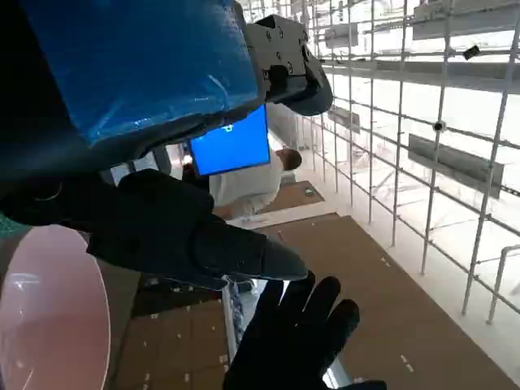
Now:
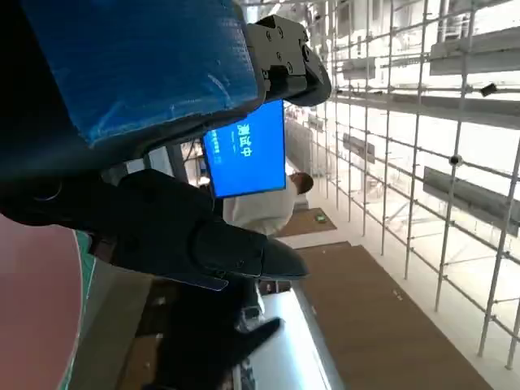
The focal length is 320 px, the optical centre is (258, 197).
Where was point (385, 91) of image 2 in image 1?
[368, 58]
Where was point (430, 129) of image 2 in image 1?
[414, 96]
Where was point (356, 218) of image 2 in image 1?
[343, 189]
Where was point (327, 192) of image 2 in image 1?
[314, 165]
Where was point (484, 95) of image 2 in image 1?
[467, 58]
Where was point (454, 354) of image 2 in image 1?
[439, 314]
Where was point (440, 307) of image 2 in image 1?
[426, 271]
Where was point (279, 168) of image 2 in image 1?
[263, 141]
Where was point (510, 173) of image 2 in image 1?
[492, 136]
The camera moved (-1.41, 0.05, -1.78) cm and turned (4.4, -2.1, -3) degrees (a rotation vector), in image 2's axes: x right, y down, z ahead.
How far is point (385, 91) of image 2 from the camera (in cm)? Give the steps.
Match in image 1: (368, 58)
Lens distortion: small
Corrected for the turn = (368, 58) rotated by (-4.4, 2.1, 3) degrees = (384, 91)
Shift in x = 384 - 385 = -1 px, too small to triangulate
Depth ≈ 357.9 cm
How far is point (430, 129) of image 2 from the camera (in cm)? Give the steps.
Match in image 1: (414, 96)
Lens distortion: small
Corrected for the turn = (414, 96) rotated by (-4.4, 2.1, 3) degrees = (430, 129)
Shift in x = 430 - 430 = 0 px, too small to triangulate
Depth ≈ 303.3 cm
